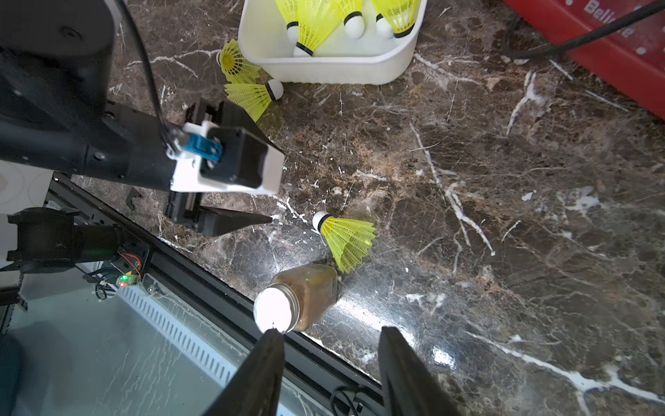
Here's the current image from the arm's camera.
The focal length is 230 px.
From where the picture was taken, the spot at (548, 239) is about 24.2 centimetres away.
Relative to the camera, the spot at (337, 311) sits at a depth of 30.9 centimetres.
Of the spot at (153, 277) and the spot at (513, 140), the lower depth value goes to the spot at (513, 140).
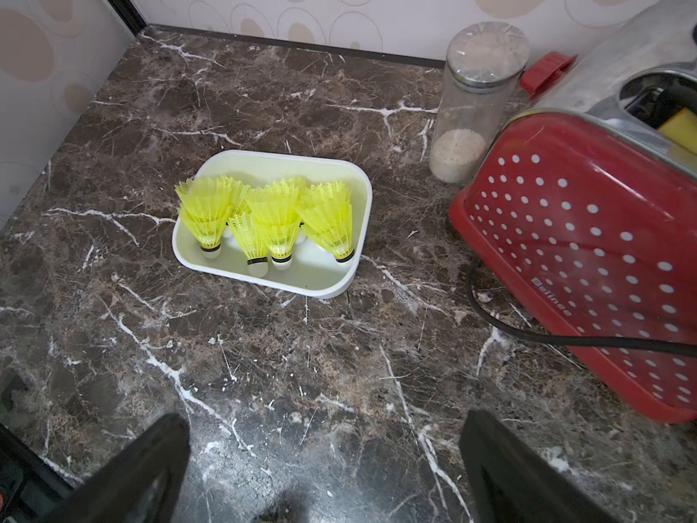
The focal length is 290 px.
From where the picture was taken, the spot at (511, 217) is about 28.0 centimetres away.
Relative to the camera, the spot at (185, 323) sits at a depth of 39.1 centimetres.
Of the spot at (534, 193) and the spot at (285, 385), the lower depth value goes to the spot at (534, 193).
